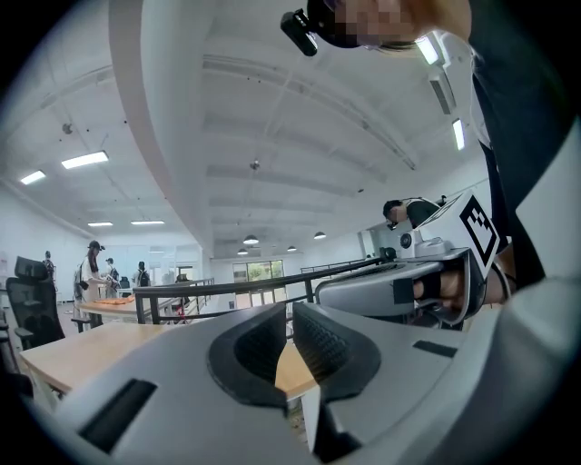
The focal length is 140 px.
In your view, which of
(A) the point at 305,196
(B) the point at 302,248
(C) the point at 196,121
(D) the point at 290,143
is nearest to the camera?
(C) the point at 196,121

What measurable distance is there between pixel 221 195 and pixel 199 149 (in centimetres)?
200.6

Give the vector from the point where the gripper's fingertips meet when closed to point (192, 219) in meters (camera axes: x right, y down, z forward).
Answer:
(-1.996, -0.325, 2.356)

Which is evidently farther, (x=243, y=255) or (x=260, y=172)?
(x=243, y=255)

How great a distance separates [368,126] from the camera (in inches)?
81.59

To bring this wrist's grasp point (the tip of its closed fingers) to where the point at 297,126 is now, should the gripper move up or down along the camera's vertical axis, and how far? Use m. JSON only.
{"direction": "up", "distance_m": 2.098}

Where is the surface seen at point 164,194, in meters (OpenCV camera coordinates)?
(-1.708, -0.516, 1.453)

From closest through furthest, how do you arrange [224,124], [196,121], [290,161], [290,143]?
1. [196,121]
2. [224,124]
3. [290,143]
4. [290,161]

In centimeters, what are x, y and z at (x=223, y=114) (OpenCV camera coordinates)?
(-113.4, -201.6, 178.4)

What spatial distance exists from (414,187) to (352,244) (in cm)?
328.7

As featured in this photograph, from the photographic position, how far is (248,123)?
6.796 feet

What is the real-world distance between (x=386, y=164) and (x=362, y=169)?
2.604 ft

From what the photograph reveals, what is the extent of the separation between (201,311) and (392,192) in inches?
273.14

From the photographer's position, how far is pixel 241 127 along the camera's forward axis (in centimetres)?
211.5

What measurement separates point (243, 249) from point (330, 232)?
13.791ft

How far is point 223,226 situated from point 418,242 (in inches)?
247.31

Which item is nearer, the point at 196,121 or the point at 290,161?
the point at 196,121

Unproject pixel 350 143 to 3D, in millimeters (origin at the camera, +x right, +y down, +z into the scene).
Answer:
(1422, -2082, 2743)

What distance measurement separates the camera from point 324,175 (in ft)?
12.848

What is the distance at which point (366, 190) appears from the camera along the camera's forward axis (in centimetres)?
482.1

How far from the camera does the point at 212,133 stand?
205.0cm

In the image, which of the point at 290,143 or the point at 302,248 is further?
the point at 302,248

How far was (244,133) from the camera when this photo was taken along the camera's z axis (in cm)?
225.5

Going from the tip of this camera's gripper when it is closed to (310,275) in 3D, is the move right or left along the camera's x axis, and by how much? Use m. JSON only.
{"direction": "right", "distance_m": 0.198}

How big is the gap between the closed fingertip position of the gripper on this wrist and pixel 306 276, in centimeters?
132.3

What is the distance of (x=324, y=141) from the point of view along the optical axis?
266.4 cm

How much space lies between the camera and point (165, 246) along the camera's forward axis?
4.021 metres
